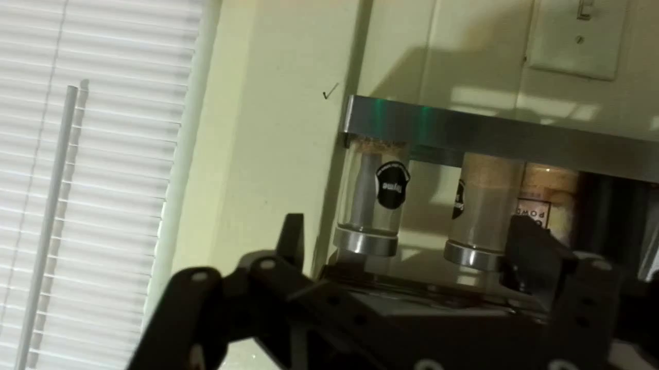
the yellowish bottle located at (553,187) or the point at (248,227) nearer camera ... The yellowish bottle located at (553,187)
the point at (227,147) or the dark bottle located at (612,210) nearer camera ... The dark bottle located at (612,210)
the thyme bottle located at (373,190) or the point at (450,272) nearer camera ... The thyme bottle located at (373,190)
